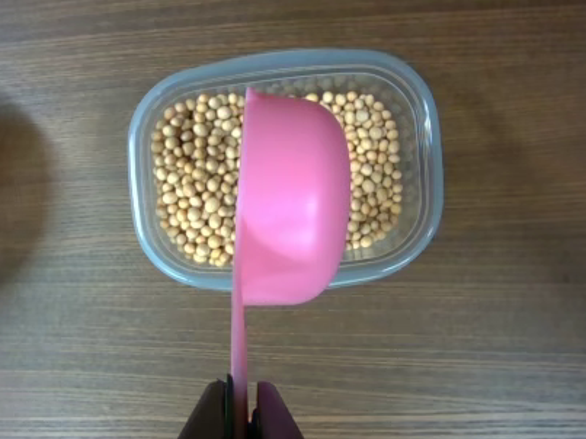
<question>Range to pixel <393, 125>? Report lengths in cm. No need to be exact. Digits only.</question>
<answer>27</answer>
<question>Which has more distance from the camera: pixel <214, 118> or pixel <172, 364>?</question>
<answer>pixel <172, 364></answer>
<question>what depth is pixel <387, 92> at
Report lengths in cm. No need to be exact. Digits only.</question>
<answer>26</answer>
<question>How far apart are pixel <393, 125> and pixel <287, 10> in real space, point to point? Report lengths in cm. No need to be exact. Digits only.</question>
<answer>11</answer>
<question>What distance separates pixel <383, 175> from the camera? Report lengths in cm. No need to be exact. Digits only.</question>
<answer>28</answer>
<question>I'd like the distance from the camera to pixel <287, 10>. Report lengths in cm. No need to be exact. Digits only.</question>
<answer>31</answer>
<question>From the camera, how far is pixel <92, 202>? Report lengths in cm. No need to be exact. Digits only.</question>
<answer>32</answer>
